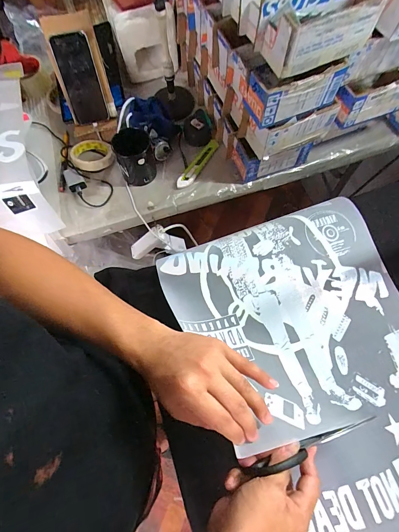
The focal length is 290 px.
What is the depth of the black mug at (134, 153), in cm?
63.7
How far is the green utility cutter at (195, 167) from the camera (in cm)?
67.7
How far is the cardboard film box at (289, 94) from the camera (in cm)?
49.8
